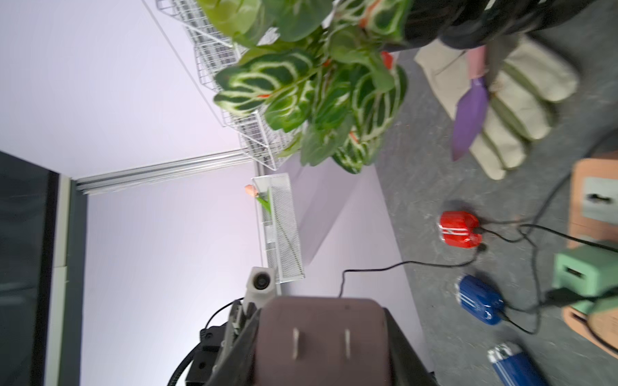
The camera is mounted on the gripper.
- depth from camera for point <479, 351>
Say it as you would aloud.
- Forty centimetres
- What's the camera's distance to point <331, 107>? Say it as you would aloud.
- Fifteen centimetres
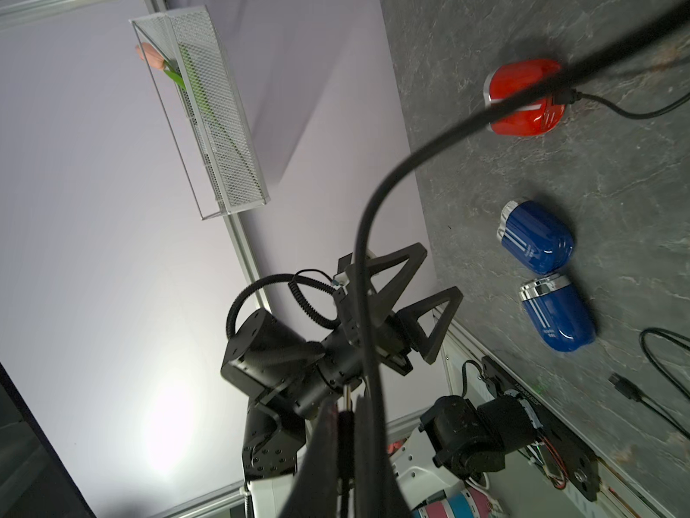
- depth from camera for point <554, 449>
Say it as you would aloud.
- Thirty-eight centimetres
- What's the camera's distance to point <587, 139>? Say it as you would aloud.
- Twenty-three centimetres
